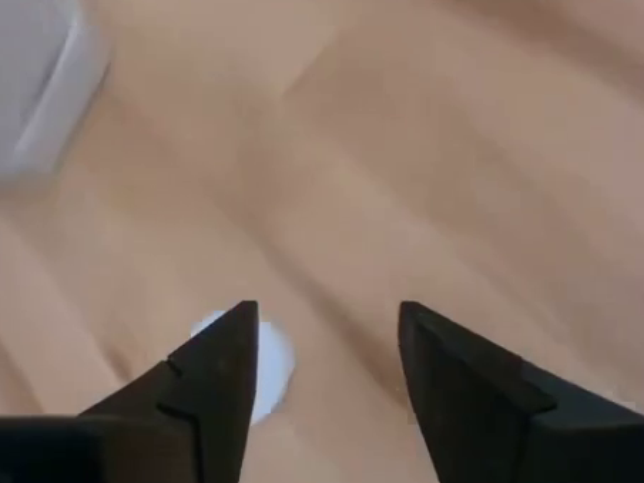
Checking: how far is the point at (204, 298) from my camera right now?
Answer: about 19.6 centimetres
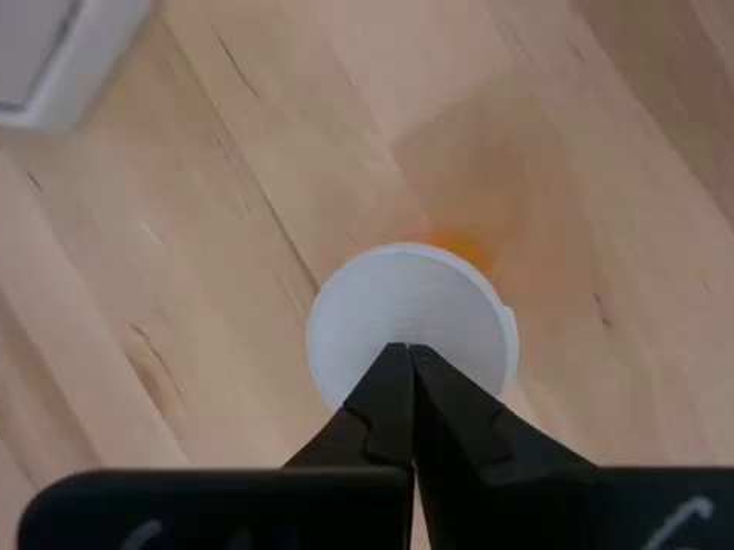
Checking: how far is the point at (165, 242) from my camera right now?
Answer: about 17.1 centimetres
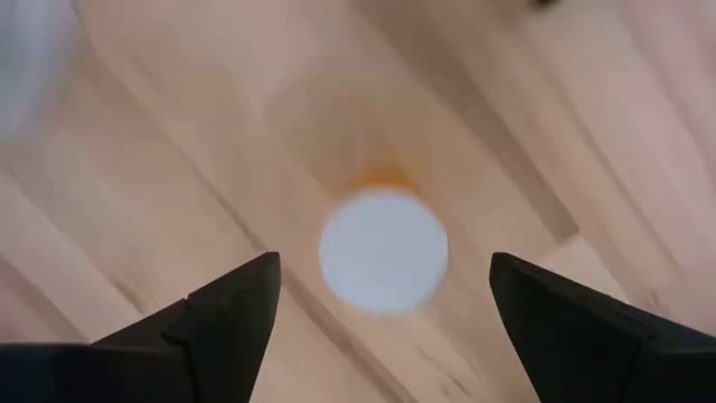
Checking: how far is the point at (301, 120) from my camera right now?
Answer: about 18.5 centimetres
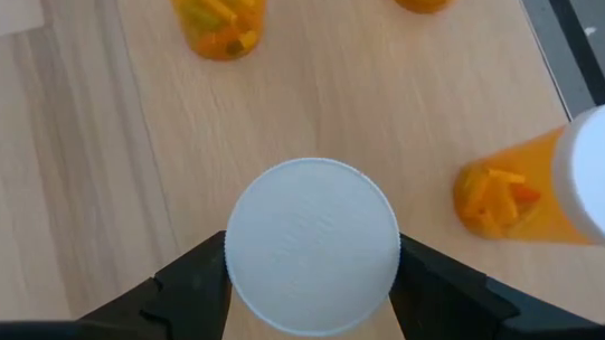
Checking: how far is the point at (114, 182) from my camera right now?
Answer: about 19.4 centimetres
